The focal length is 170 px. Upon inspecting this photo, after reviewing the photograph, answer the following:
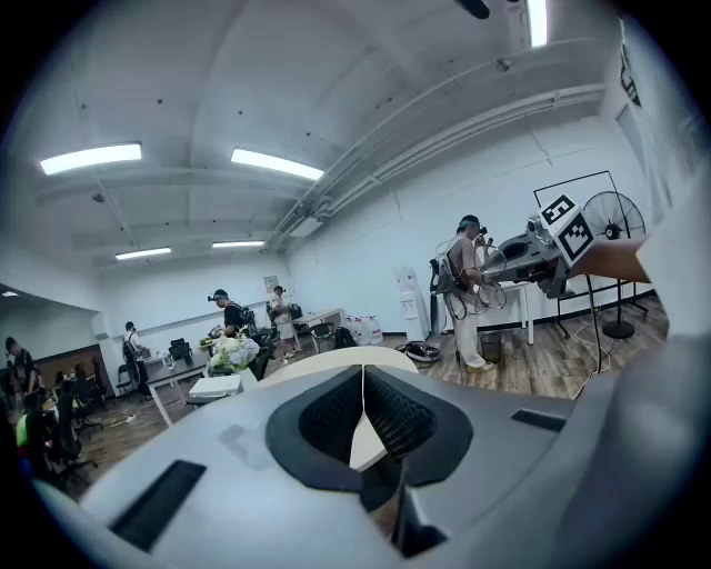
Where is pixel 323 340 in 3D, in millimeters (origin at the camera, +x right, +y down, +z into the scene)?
(-787, 1305, 3727)

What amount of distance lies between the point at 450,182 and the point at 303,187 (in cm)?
256.2

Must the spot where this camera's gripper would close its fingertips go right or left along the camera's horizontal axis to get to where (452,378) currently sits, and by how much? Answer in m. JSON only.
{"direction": "right", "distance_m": 0.937}

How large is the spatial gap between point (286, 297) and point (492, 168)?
5.779 m

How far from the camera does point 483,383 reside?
1159 millimetres

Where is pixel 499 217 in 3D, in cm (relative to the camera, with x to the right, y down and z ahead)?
(193.3, -92.0, 180.2)

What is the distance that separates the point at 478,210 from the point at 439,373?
7.239 ft

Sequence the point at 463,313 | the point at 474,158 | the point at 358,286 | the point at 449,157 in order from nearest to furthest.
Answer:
the point at 463,313, the point at 474,158, the point at 449,157, the point at 358,286

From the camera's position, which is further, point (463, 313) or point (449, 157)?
point (449, 157)

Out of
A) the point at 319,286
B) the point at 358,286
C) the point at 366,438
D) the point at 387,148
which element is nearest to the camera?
the point at 366,438

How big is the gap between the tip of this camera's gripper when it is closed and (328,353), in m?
1.201

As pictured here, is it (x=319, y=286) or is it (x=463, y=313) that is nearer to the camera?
(x=463, y=313)

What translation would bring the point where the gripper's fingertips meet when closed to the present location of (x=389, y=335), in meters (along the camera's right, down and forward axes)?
(0.620, 0.962, 3.129)

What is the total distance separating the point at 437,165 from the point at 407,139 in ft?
2.154

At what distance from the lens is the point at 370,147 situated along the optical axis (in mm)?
2347

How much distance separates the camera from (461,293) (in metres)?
1.368

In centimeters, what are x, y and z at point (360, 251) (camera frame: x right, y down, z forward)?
(5.3, -66.3, 335.3)

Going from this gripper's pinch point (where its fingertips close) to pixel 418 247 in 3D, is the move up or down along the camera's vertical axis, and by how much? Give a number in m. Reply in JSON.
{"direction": "up", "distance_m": 0.660}

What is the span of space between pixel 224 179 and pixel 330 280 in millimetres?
2967

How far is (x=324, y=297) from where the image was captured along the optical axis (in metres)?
4.275

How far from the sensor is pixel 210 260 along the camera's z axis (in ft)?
11.651

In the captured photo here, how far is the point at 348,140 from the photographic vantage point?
7.271ft

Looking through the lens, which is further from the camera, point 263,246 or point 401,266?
point 263,246

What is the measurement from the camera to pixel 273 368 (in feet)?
9.425

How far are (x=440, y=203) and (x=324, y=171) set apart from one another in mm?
1762

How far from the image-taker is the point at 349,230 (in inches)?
136.05

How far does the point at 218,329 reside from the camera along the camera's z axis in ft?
5.543
